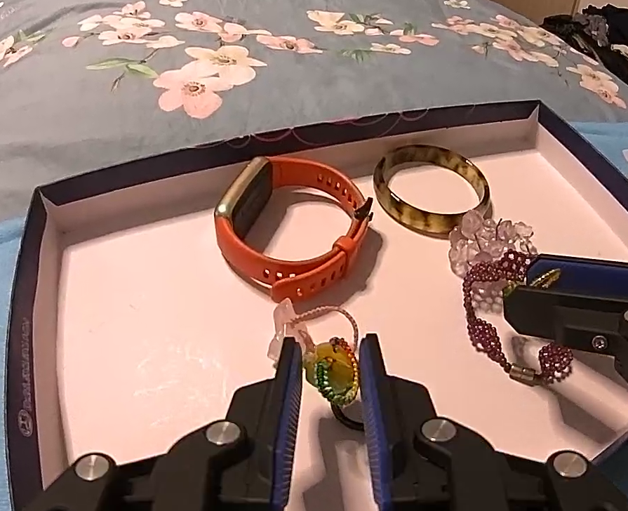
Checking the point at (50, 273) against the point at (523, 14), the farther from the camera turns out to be the point at (523, 14).
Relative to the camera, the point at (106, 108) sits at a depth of 14 inches.
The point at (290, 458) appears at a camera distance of 3 inches.
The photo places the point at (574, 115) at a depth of 19 inches.
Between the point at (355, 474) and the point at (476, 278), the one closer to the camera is the point at (355, 474).
